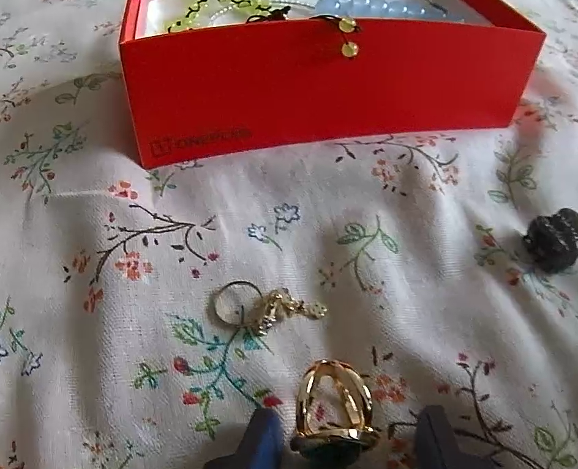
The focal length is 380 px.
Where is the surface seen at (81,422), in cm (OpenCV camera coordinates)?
(-6.2, 5.1, 11.2)

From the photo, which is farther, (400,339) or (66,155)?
(66,155)

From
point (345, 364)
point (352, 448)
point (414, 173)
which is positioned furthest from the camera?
point (414, 173)

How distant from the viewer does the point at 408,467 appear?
108 millimetres

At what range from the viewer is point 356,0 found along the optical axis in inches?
7.83

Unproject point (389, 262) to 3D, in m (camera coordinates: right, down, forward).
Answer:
(0.035, 0.009, 0.152)

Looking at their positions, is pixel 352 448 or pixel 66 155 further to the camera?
pixel 66 155

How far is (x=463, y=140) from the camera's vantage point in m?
0.19

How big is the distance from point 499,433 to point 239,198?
0.396ft

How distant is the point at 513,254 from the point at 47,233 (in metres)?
0.18

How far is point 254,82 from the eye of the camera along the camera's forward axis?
0.16 m

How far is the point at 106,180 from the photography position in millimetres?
167

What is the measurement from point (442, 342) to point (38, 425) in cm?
12.8

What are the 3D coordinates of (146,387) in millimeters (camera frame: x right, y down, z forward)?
(-42, 43, 120)

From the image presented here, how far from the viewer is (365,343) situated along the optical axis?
0.435ft

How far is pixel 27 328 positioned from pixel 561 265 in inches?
7.65

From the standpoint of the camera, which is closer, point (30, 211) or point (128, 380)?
point (128, 380)

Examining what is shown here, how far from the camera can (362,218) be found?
16.4 cm

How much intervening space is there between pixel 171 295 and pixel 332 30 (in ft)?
0.35

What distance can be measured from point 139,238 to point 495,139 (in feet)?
0.55

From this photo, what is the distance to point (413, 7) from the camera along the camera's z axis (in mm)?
208

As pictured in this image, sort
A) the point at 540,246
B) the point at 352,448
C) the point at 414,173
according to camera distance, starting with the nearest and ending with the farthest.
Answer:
the point at 352,448, the point at 540,246, the point at 414,173

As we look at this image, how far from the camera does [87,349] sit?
0.414ft
